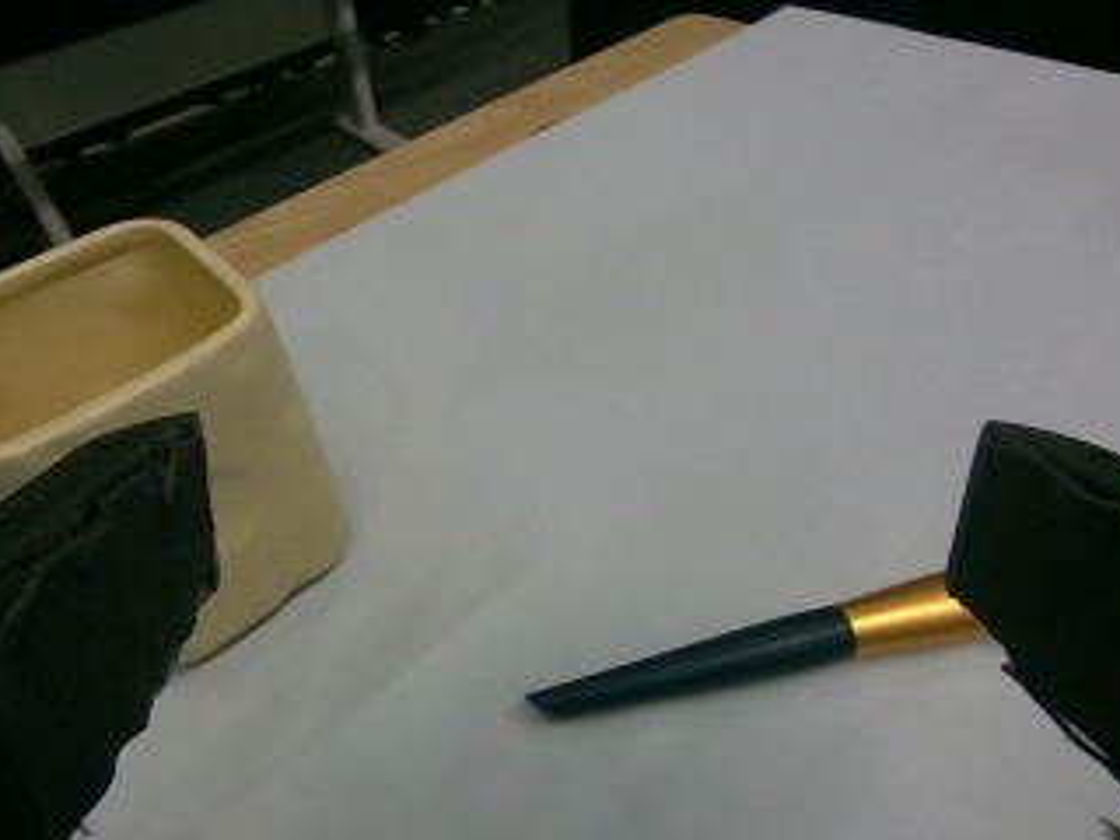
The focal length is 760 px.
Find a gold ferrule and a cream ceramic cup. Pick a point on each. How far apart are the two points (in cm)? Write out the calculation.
Gold ferrule: pixel (911, 617), depth ≈ 22.9 cm
Cream ceramic cup: pixel (110, 337), depth ≈ 24.9 cm
Offset across the image ≈ 26.8 cm
Depth offset = 24.9 - 22.9 = 2.0 cm
Total distance = √(offset across the image² + depth offset²) = √(26.8² + 2.0²) = 26.9 cm
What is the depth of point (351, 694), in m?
0.242
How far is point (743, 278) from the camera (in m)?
0.375
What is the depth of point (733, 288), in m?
0.369
